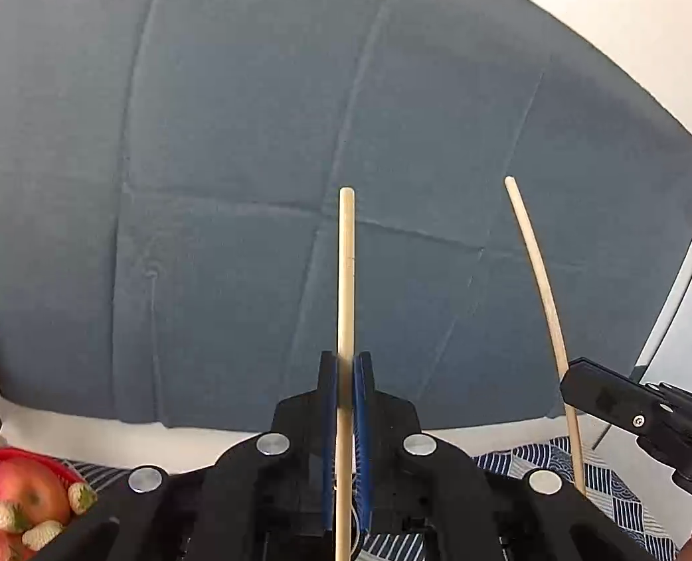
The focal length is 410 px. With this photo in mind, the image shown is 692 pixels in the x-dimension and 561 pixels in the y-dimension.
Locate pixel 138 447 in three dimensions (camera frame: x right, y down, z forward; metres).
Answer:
(-0.252, 0.207, 0.423)

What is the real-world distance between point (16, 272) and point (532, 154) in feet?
1.962

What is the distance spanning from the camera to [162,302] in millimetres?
390

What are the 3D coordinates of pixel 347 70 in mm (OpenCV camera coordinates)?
(2, -193, 342)

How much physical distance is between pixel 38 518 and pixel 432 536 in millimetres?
339

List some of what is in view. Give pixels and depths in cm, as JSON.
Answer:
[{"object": "blue-grey backdrop", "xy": [277, 164], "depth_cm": 36.3}]

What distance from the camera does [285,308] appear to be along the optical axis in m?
0.430

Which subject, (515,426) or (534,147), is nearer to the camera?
(534,147)

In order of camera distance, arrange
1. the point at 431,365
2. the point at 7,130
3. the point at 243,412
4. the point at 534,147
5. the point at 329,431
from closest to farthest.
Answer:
the point at 329,431 → the point at 7,130 → the point at 534,147 → the point at 243,412 → the point at 431,365

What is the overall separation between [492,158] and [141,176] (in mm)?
366

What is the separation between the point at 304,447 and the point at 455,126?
39.1cm

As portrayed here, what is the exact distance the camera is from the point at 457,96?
380 millimetres

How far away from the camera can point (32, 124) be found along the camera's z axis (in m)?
0.275

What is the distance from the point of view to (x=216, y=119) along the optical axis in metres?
0.329

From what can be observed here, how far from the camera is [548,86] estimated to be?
15.76 inches

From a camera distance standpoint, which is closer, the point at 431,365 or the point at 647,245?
the point at 431,365

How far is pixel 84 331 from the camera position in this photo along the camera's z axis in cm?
38.0

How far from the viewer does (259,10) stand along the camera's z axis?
29.5 cm
